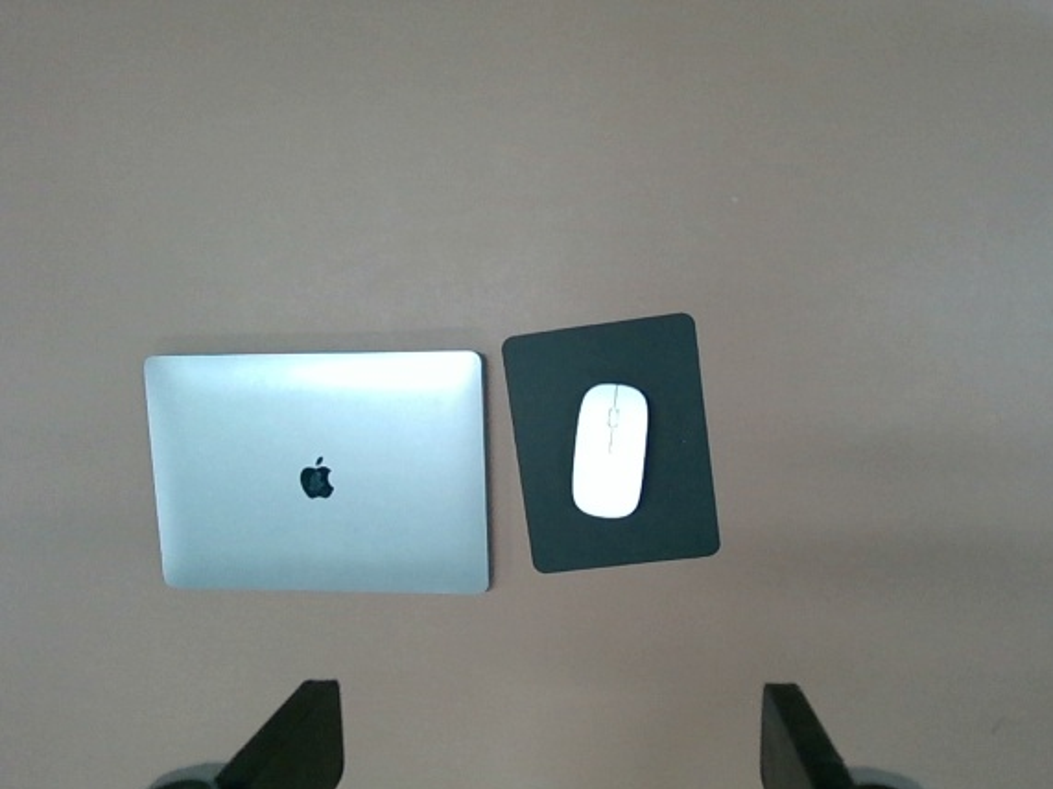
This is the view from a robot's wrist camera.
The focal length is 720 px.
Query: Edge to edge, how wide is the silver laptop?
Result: around 0.208 metres
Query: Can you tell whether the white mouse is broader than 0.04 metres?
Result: yes
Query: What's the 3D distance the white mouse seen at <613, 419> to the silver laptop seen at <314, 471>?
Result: around 0.267 metres
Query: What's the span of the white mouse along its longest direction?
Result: around 0.113 metres
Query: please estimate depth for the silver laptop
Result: around 0.625 metres
